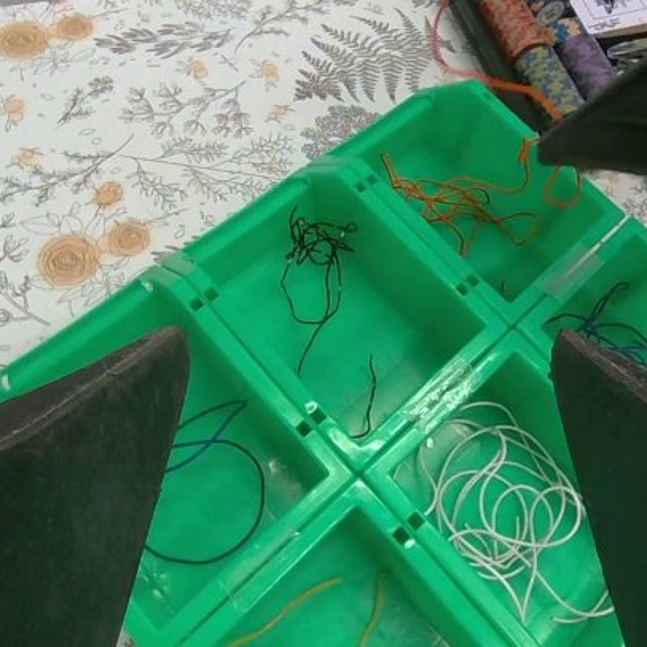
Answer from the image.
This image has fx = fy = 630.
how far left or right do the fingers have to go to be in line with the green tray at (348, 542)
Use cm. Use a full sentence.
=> The off-center distance of the green tray at (348, 542) from the gripper centerline is 1.5 centimetres to the left.
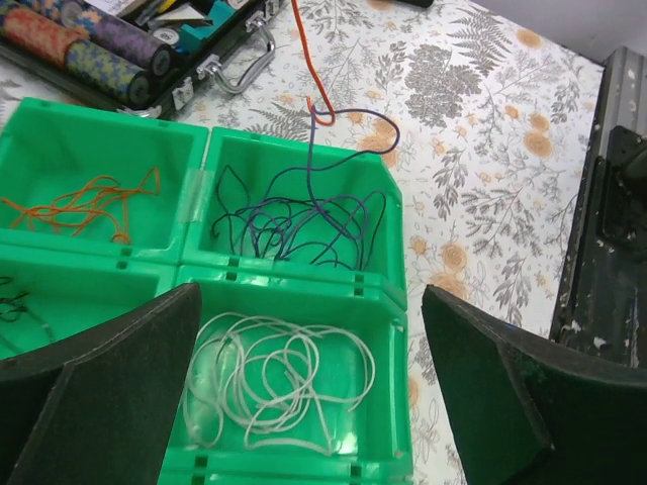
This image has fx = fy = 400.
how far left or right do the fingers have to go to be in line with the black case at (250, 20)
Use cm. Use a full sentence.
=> The off-center distance of the black case at (250, 20) from the gripper centerline is 7.6 centimetres to the left.
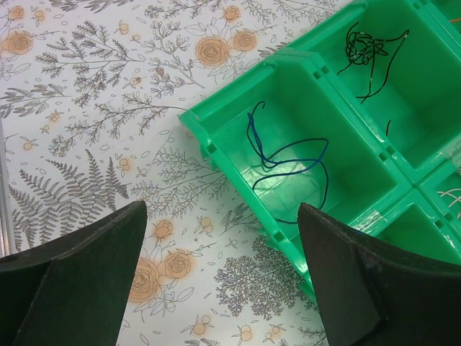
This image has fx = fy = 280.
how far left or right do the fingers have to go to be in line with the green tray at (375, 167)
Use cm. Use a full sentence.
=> The off-center distance of the green tray at (375, 167) from the gripper centerline is 13.1 centimetres to the right.
